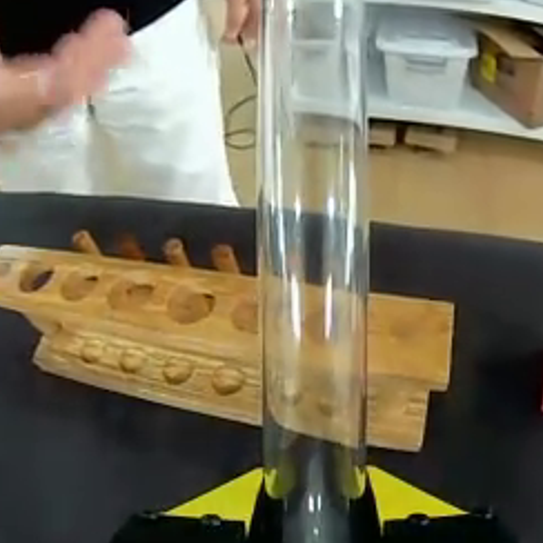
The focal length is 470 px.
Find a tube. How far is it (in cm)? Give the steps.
Location: (310, 34)
Edges: (261, 336), (366, 336)
Span in pixels = 366 - 261 = 105 px
Physical span: about 2.1 cm
Depth = focal length * physical span / span in pixels = 470 * 2.1 / 105 = 9.4 cm
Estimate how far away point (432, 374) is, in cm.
16.4
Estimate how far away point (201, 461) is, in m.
0.23
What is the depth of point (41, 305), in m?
0.19
